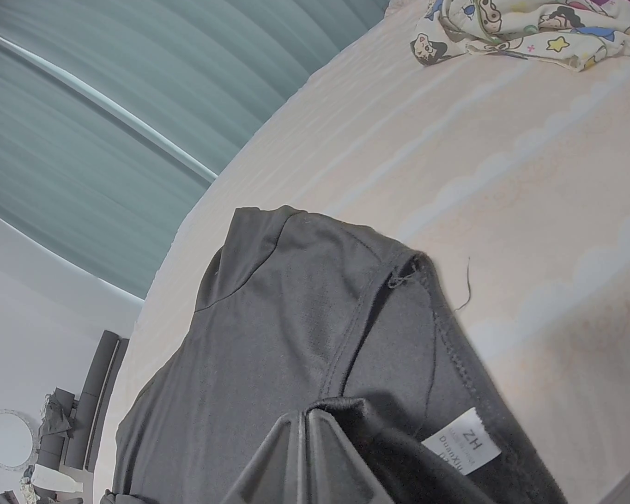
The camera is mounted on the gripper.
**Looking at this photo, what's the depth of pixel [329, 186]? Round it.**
About 24 centimetres.

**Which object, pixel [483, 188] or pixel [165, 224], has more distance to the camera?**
Looks like pixel [165, 224].

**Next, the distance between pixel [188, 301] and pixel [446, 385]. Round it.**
Approximately 40 centimetres.

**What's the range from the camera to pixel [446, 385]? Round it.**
Around 8 centimetres.

